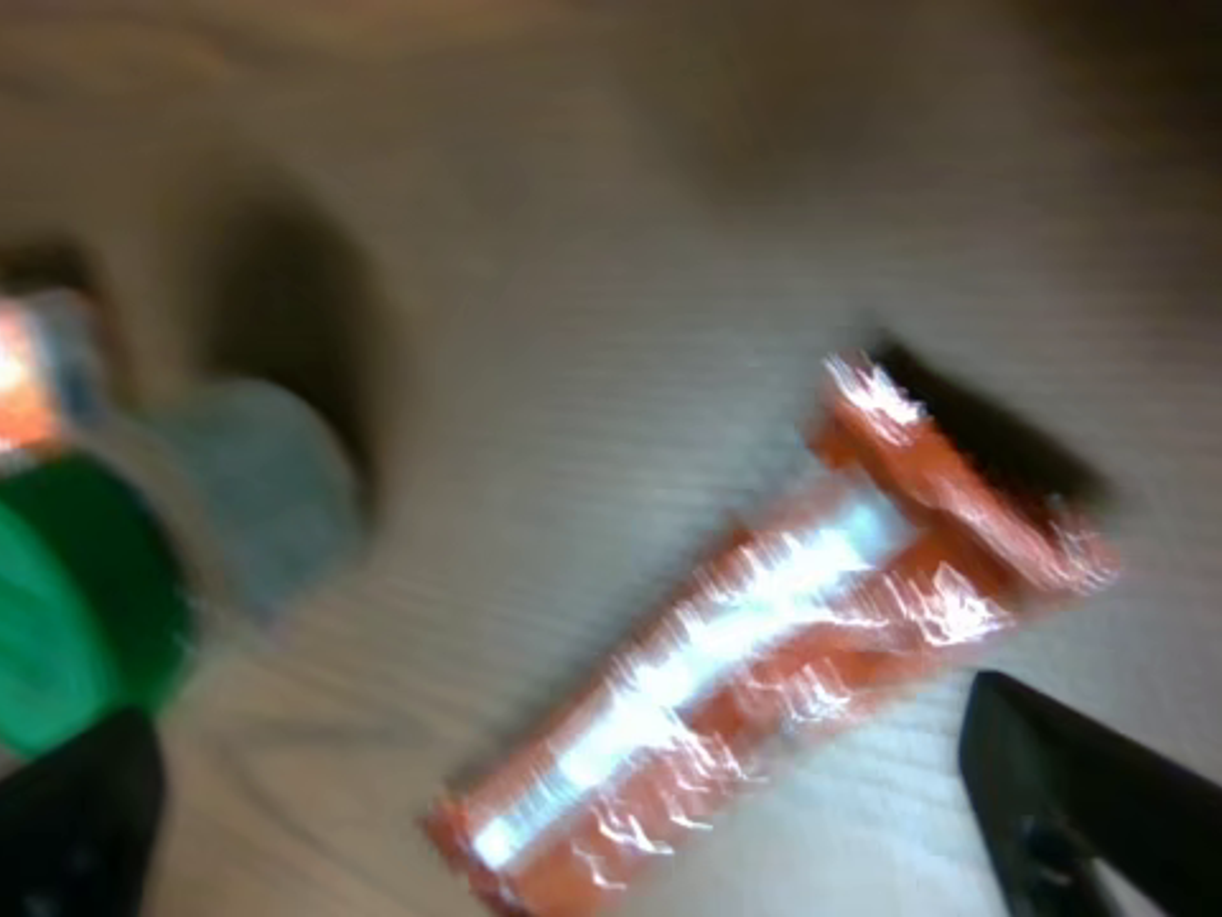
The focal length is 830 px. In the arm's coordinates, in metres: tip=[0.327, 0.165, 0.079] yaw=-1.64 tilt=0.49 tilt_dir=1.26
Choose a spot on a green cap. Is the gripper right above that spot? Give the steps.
Green cap: at (36, 571)
Going straight down, the gripper lands at: (746, 503)
Gap right in the picture ~ -0.115 m
Gap up in the picture ~ -0.008 m
Picture right, in the arm's axes = (cos(yaw), sin(yaw)) = (cos(-1.64), sin(-1.64)) = (-0.069, -0.998)
Picture up, in the arm's axes = (-sin(yaw), cos(yaw)) = (0.998, -0.069)
Move = gap right * picture right + gap up * picture up = -0.115 * (-0.069, -0.998) + (-0.008) * (0.998, -0.069) = (0.000, 0.115) m
Goal = tip + move = (0.327, 0.165) + (0.000, 0.115) = (0.327, 0.280) m
Distance to move = sqrt(0.000**2 + 0.115**2) = 0.115 m
Lined up (within 0.02 m)? 0.115 >= 0.02, so no
